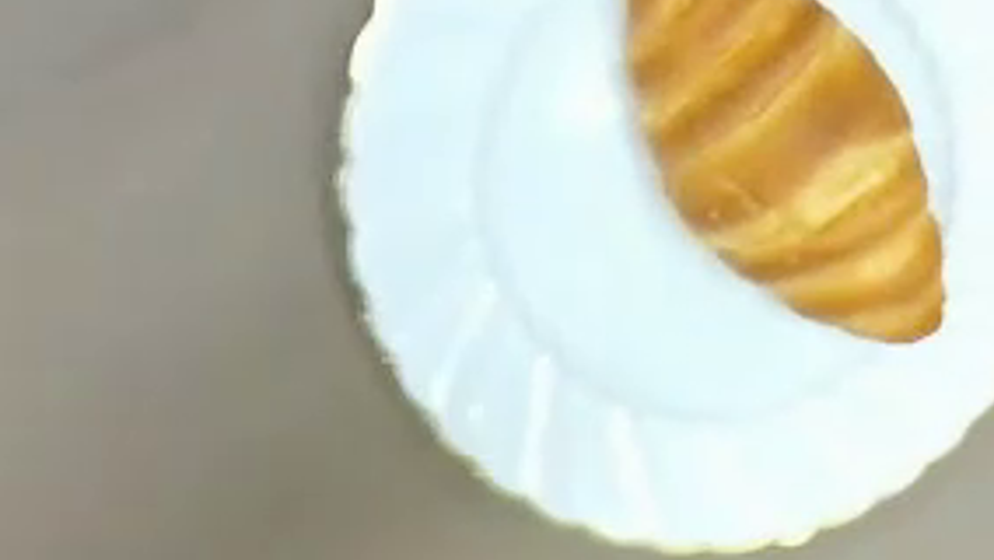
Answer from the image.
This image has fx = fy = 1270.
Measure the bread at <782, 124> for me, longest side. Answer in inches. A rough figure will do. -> Approx. 5 in.
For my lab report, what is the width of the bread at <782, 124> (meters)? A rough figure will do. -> Approx. 0.07 m.
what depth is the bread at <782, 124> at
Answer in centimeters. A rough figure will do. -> Approx. 33 cm.
